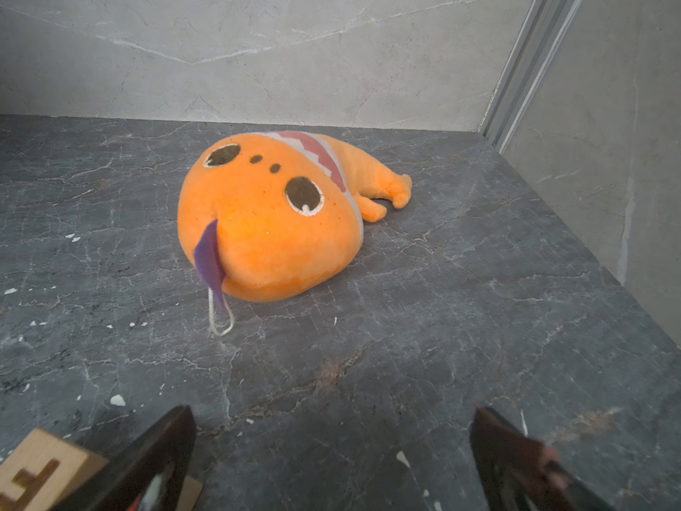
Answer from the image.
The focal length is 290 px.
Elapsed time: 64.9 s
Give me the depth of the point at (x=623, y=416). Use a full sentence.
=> The camera is separated from the point at (x=623, y=416) by 17.9 cm.
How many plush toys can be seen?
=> There is one plush toy.
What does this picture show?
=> An orange plush toy with big dark eyes lies on a dark, marble-patterned surface beside grey walls, with a gripper's dark fingers and part of a wooden object at the bottom edge.
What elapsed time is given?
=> 64.9 s
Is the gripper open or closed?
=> The gripper is open.
